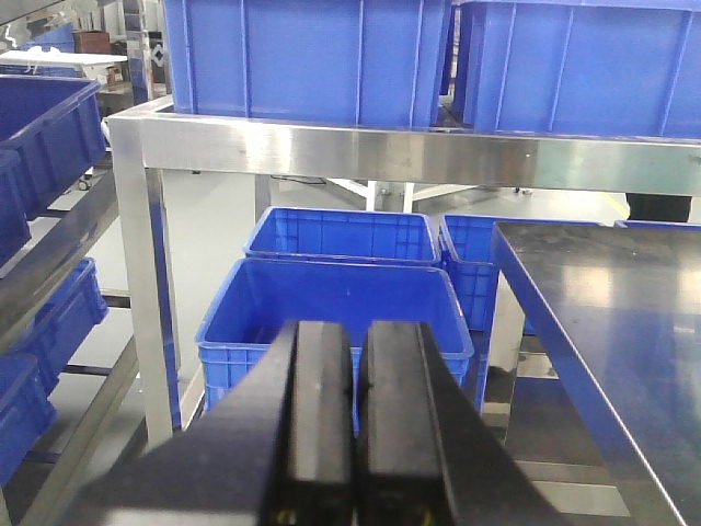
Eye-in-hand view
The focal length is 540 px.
**What is the distance between the camera and the spot at pixel <34, 298>?
A. 42 centimeters
B. 91 centimeters**
B

**Range to the spot at pixel <237, 501>?
A. 6 centimeters
B. 4 centimeters
C. 9 centimeters
D. 15 centimeters**
A

**what depth is the spot at pixel <391, 418> at
A. 16 centimeters
B. 8 centimeters**
B

**In this picture, how far from the camera is the spot at pixel <538, 127>?
A. 10 centimeters
B. 35 centimeters
C. 19 centimeters
D. 66 centimeters**
D

**Work out how far the spot at pixel <618, 166> is from the camera's viewpoint.
A. 19 centimeters
B. 34 centimeters
C. 62 centimeters**
C

**In this picture, how far from the camera is the spot at pixel <381, 228>?
A. 31 centimeters
B. 84 centimeters
C. 138 centimeters
D. 51 centimeters**
C

**Using depth, how far is the spot at pixel <391, 418> from the spot at pixel <237, 501>? (Unit: centimeters)**
3 centimeters.

